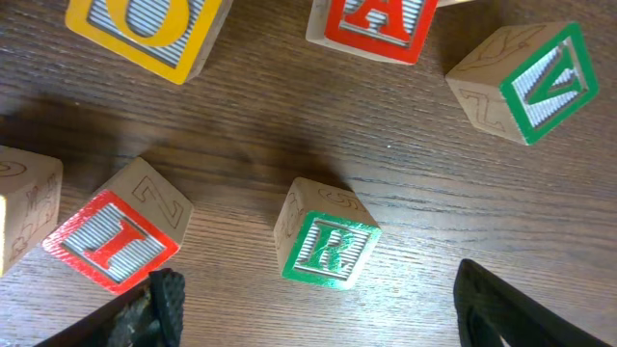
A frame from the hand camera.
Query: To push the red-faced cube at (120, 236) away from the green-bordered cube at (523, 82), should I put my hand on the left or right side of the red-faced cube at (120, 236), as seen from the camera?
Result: Right.
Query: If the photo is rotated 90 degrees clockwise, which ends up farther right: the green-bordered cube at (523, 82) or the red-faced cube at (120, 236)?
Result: The green-bordered cube.
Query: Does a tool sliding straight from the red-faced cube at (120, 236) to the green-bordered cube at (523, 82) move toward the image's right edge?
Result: Yes.
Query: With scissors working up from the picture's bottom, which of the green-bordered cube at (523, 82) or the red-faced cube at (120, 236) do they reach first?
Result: The red-faced cube.
